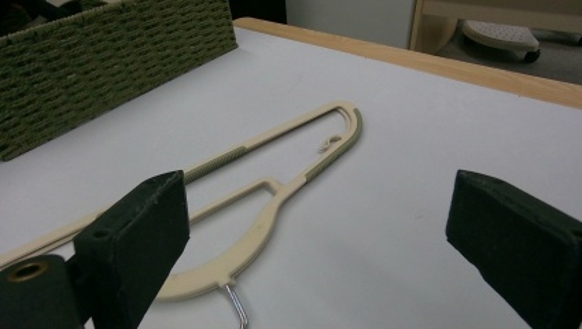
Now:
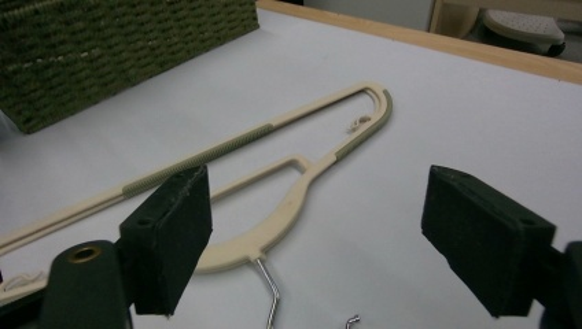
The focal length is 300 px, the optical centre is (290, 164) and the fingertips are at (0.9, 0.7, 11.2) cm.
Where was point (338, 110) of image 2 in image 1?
[310, 130]
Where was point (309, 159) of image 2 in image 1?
[280, 181]
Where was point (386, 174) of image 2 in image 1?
[355, 194]
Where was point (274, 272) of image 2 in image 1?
[244, 297]
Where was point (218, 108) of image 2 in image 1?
[195, 131]
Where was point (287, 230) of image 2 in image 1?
[257, 254]
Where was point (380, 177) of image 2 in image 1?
[349, 197]
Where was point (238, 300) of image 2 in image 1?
[206, 328]
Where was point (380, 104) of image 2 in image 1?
[351, 123]
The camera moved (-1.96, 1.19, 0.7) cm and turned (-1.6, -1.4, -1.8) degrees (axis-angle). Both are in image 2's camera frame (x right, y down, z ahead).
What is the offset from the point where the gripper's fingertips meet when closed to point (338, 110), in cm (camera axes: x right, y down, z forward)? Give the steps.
Same point in image 1: (310, 130)
Lens distortion: small
Corrected for the turn = (310, 130) rotated by (1.6, 1.4, 1.8) degrees = (319, 122)
Shift in x = 319 - 338 = -19 px
Pixels from centre = 319 - 290 = 29 px
Depth = (focal length · move right - pixels from centre · move ahead) / shift = (300 · (-1.96) - 29 · 0.7) / (-19) = (-588 - 20.3) / (-19) = -608.3 / (-19) = 32.0 cm
Right of the camera = (x - centre x) · depth / focal length = (338 - 290) · 32.0 / 300 = 5.1 cm
Down from the camera = (y - centre y) · depth / focal length = (110 - 164) · 32.0 / 300 = -5.8 cm
From the fingertips = (right, down, depth) - fingertips = (5.1, -5.8, 32.0) - (0.9, 0.7, 11.2) = (4.2, -6.5, 20.8) cm
Between the fingers? no
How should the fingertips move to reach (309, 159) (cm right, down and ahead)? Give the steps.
Same point in image 1: (280, 181)
Lens distortion: small
Corrected for the turn = (280, 181) rotated by (1.6, 1.4, 1.8) degrees = (287, 172)
Shift in x = 287 - 309 = -22 px
Pixels from centre = 287 - 290 = -3 px
Depth = (focal length · move right - pixels from centre · move ahead) / shift = (300 · (-1.96) - (-3) · 0.7) / (-22) = (-588 - (-2.1)) / (-22) = -585.9 / (-22) = 26.6 cm
Right of the camera = (x - centre x) · depth / focal length = (309 - 290) · 26.6 / 300 = 1.7 cm
Down from the camera = (y - centre y) · depth / focal length = (159 - 164) · 26.6 / 300 = -0.4 cm
From the fingertips = (right, down, depth) - fingertips = (1.7, -0.4, 26.6) - (0.9, 0.7, 11.2) = (0.8, -1.1, 15.4) cm
Between the fingers? no
